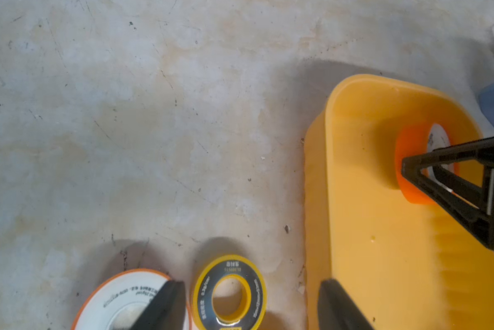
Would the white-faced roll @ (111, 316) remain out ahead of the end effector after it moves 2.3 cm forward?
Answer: Yep.
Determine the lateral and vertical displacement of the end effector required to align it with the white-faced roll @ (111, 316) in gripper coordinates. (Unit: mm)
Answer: Move the gripper 97 mm to the left and 96 mm down.
